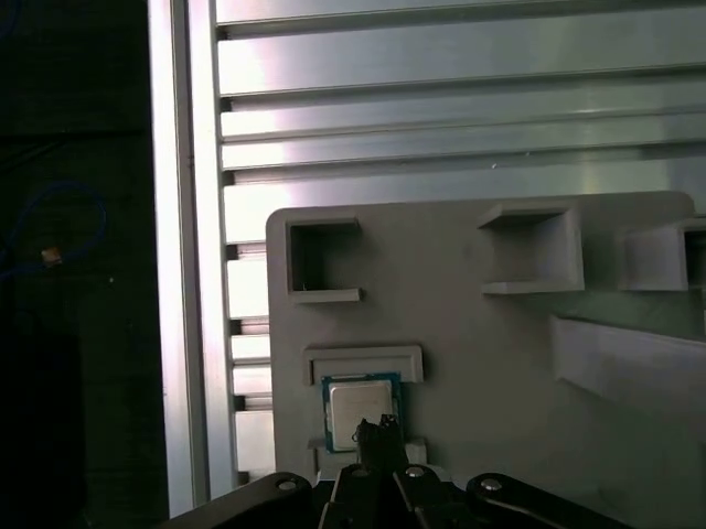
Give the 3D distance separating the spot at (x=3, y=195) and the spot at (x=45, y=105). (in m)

The straight-line distance between the spot at (x=3, y=195) and the spot at (x=45, y=105) is 0.26 m.

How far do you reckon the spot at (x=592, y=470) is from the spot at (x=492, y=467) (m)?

The segment joining the spot at (x=592, y=470) and the spot at (x=492, y=467) has a length of 0.05 m.

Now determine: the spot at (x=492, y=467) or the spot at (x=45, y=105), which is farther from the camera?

Between the spot at (x=492, y=467) and the spot at (x=45, y=105), the more distant from the lens is the spot at (x=45, y=105).

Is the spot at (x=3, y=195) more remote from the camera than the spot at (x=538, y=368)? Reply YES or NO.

YES.

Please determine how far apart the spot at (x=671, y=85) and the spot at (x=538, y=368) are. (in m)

distance from the spot at (x=671, y=85) to the spot at (x=538, y=368) is roughly 0.16 m

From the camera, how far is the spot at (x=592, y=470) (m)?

The estimated depth of the spot at (x=592, y=470) from the camera is 0.22 m.

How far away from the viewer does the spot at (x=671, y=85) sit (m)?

From where the picture was taken, the spot at (x=671, y=85) is about 0.23 m away.

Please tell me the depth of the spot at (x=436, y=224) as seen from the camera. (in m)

In this image, the depth of the spot at (x=436, y=224) is roughly 0.22 m.

